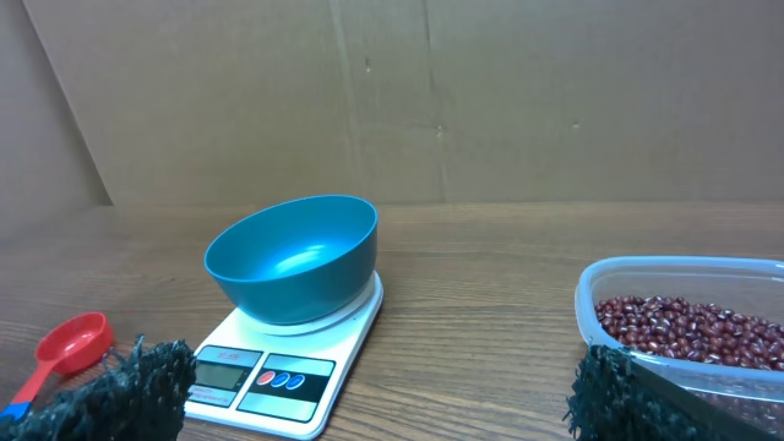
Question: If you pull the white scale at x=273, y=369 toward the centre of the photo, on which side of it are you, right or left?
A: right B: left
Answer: A: right

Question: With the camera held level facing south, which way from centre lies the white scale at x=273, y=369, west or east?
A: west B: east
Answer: B: east

